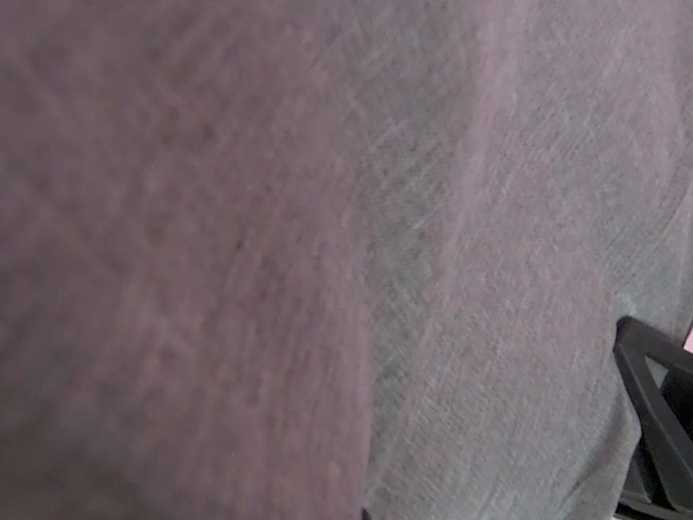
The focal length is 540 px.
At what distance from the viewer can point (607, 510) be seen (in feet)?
0.74

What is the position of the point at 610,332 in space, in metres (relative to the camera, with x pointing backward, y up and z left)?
(-0.212, -0.026, -0.101)

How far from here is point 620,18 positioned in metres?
0.16

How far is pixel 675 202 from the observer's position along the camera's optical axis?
0.729 feet

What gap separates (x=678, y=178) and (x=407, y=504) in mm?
173

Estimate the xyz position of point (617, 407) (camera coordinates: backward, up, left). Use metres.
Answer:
(-0.223, -0.054, -0.108)

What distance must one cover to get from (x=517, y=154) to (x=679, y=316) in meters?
0.17

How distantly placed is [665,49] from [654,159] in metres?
0.04

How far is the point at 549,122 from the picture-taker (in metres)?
0.14

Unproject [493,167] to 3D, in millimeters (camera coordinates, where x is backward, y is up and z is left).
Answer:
(-120, 20, -32)

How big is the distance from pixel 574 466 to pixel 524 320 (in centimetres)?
8.9

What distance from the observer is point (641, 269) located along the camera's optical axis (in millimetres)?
221

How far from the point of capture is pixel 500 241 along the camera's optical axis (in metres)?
0.13

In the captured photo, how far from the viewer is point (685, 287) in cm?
25.2

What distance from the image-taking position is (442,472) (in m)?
0.13

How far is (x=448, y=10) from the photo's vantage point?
83 mm
